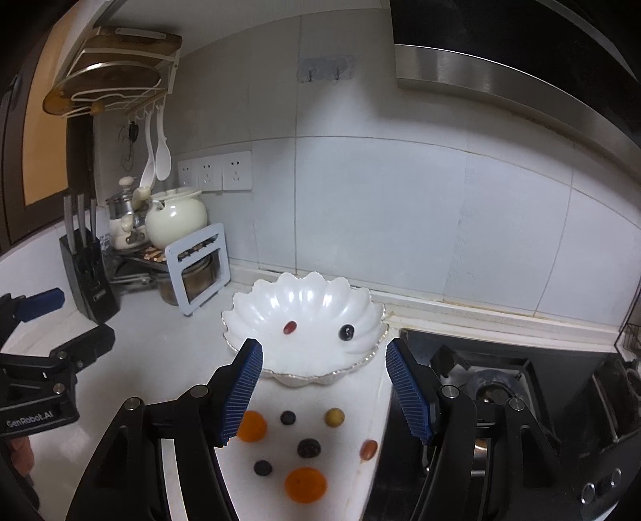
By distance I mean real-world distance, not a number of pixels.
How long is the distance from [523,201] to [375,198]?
306 mm

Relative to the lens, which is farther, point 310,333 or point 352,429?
point 310,333

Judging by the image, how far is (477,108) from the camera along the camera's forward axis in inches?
11.98

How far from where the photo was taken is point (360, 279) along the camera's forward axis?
1.768ft

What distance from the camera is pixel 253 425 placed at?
0.900 feet

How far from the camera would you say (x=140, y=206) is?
47.5cm

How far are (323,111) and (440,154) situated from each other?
0.235 meters

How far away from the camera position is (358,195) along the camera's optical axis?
18.09 inches

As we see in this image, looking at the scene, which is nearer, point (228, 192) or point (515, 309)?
point (515, 309)

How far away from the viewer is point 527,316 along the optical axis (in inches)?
16.88

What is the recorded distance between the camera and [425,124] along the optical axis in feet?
1.168

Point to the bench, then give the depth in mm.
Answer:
[168,361], 373 mm

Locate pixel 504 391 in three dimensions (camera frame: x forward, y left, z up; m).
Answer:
(0.263, -0.269, -0.171)

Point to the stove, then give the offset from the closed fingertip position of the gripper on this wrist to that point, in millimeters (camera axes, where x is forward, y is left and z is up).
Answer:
(485, 385), offset (157, -242, -128)

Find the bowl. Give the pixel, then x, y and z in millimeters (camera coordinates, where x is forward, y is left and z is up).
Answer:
(361, 309), at (481, -74, -66)

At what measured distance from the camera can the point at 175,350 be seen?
1.312ft

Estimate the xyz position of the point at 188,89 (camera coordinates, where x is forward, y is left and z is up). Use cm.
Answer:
(44.3, 35.9, 49.7)

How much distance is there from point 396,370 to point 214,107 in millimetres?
645

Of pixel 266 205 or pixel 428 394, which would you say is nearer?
pixel 428 394

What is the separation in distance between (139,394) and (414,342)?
51.0 centimetres
